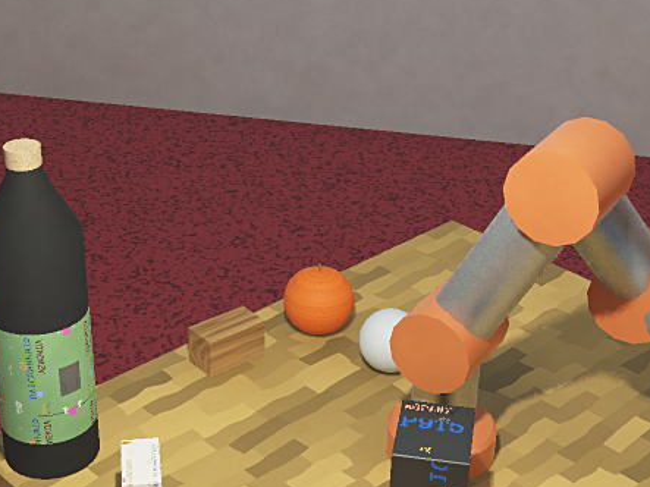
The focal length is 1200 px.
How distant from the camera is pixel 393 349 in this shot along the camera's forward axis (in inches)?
41.88

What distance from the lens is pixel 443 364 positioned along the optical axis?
1.040 meters

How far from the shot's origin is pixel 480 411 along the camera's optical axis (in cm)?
113.9

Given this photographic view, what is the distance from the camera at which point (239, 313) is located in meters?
1.270

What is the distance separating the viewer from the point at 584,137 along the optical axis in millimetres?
934

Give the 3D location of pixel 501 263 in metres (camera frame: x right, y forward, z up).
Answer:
(0.145, 0.983, -0.016)

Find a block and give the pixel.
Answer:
(226, 341)

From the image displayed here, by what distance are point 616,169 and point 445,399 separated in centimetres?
27.2

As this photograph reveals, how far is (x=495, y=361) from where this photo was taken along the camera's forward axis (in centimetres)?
127.9

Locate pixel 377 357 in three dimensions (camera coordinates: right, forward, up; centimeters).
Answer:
(5.4, 122.3, -11.6)

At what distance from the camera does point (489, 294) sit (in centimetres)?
100.3

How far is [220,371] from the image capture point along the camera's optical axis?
1.244 m
